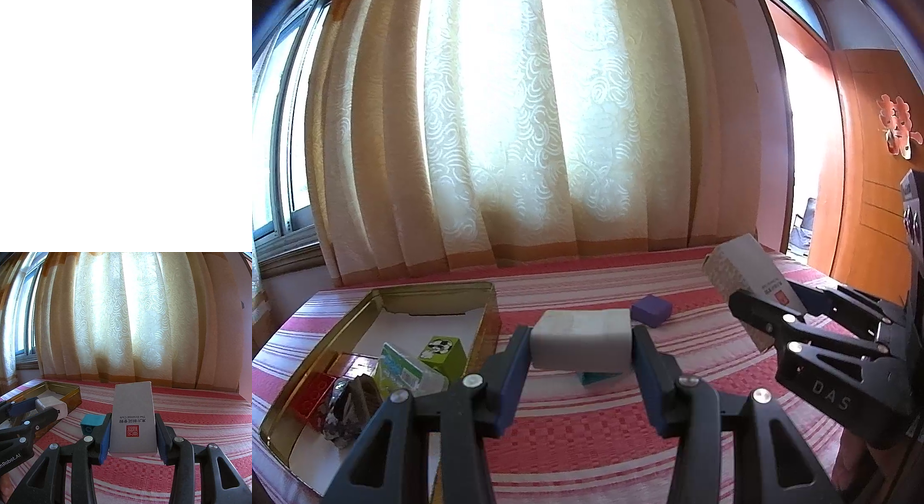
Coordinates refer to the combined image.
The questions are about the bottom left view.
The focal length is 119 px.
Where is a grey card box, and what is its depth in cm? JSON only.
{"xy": [133, 421], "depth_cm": 10.3}
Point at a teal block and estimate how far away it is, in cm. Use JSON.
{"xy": [92, 422], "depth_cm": 21.7}
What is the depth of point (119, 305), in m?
0.363
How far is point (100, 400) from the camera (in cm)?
36.5
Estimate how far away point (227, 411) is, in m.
0.290
